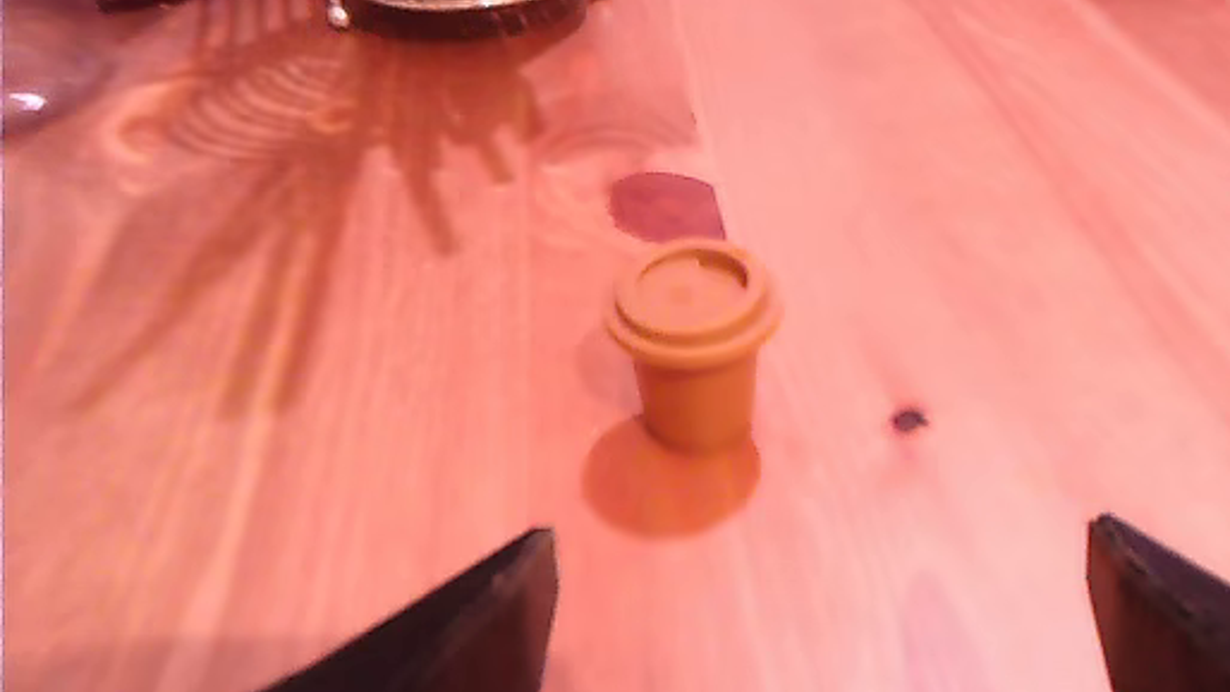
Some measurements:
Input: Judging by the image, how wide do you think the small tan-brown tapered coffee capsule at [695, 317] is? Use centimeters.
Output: My estimate is 2.5 centimeters.
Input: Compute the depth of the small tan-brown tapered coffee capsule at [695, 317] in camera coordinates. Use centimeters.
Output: That's 17.7 centimeters.
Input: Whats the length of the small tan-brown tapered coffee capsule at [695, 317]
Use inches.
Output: Probably 1.5 inches.
